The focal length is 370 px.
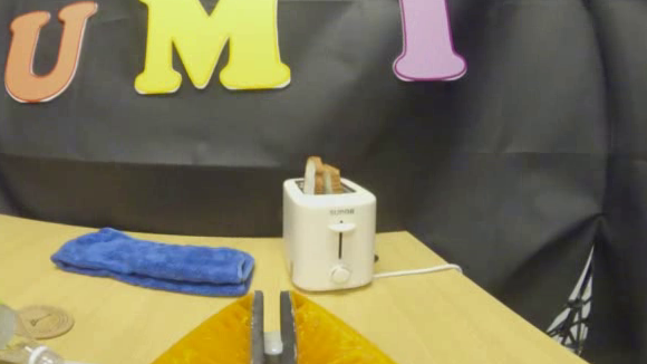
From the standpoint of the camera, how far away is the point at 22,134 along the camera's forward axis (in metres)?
0.66

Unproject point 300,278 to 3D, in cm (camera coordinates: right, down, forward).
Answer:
(-3.0, 16.3, 51.1)

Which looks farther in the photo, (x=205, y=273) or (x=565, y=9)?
(x=565, y=9)

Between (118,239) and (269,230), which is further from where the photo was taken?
(269,230)

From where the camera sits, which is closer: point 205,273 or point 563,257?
point 205,273

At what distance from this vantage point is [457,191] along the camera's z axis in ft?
2.29

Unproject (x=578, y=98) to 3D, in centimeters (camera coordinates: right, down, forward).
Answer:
(55.5, -17.0, 60.2)

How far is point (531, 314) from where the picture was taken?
720 mm

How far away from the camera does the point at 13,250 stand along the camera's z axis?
50.6 centimetres

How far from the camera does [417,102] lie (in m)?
0.66

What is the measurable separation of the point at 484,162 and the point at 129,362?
69.6 cm

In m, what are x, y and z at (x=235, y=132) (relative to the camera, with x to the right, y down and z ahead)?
(-0.173, -0.110, 0.686)

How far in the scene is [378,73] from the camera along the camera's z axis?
0.65m

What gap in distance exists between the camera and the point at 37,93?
2.136 feet

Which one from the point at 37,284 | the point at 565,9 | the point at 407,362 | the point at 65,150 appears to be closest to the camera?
the point at 407,362

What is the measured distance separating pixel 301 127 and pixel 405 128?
0.20m

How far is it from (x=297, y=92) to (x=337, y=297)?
1.420ft

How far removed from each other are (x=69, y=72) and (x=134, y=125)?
0.25m

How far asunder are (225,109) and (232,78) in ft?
0.24

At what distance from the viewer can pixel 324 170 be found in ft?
1.88

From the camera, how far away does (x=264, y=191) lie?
0.71 meters

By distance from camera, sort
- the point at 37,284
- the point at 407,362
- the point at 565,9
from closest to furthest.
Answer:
1. the point at 407,362
2. the point at 37,284
3. the point at 565,9

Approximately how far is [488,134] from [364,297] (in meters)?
0.43
